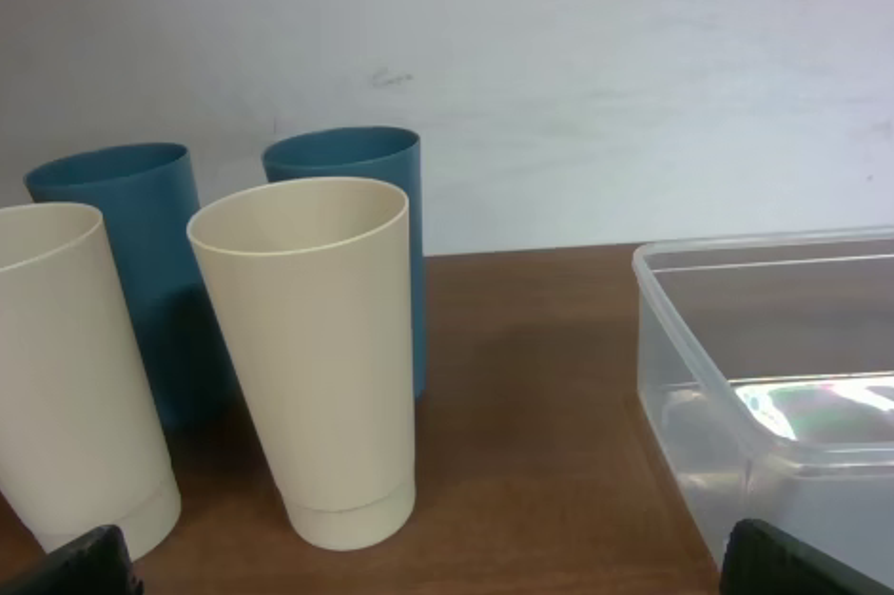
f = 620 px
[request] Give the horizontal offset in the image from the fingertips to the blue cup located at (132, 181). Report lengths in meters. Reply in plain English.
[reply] The side offset from the fingertips to the blue cup located at (132, 181) works out to 0.161 meters to the left.
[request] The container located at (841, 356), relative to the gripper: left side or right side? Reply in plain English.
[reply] In the photo, the container located at (841, 356) is found to the right of the gripper.
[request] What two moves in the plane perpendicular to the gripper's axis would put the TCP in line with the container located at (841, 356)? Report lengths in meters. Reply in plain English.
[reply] To center the container located at (841, 356) on the tool axis, the gripper moves 0.257 meters to the right and 0.109 meters down.
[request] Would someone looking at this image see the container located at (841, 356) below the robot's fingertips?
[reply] No.
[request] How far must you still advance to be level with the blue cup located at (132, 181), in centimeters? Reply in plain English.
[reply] The forward distance from the fingertips along the approach axis to the blue cup located at (132, 181) is 25.8 centimeters.
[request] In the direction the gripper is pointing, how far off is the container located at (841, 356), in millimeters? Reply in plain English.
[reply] The remaining forward travel before the fingers are even with the container located at (841, 356) is 274 millimeters.
